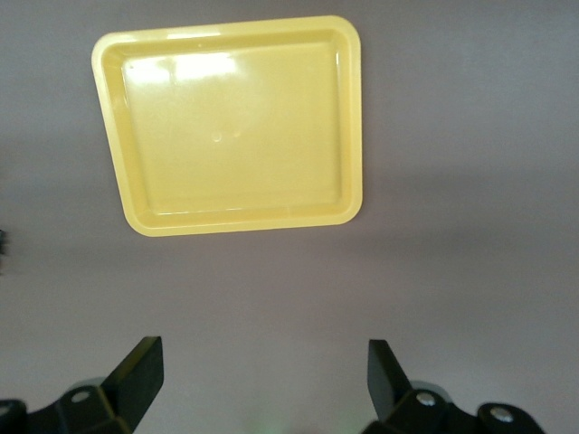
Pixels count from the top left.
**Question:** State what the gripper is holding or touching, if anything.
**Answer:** The gripper isn't holding or touching anything.

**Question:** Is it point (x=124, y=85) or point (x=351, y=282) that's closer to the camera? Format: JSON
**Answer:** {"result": "point (x=124, y=85)"}

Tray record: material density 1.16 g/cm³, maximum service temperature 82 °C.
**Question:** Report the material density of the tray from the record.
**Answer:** The tray's material density is 1.16 g/cm³.

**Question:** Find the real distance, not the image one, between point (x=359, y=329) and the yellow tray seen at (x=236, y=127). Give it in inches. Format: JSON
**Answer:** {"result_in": 14.8}

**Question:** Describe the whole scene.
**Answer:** A shiny, empty yellow tray lies on a plain grey surface, with light reflecting off its upper part. Two black gripper fingers reach in from the bottom left and bottom right. A small dark object is partly visible at the left edge.

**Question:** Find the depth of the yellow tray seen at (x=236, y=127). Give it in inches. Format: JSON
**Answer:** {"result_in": 19.0}

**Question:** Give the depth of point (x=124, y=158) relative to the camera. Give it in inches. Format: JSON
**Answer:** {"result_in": 18.7}

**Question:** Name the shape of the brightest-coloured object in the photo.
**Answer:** Rectangle with rounded corners

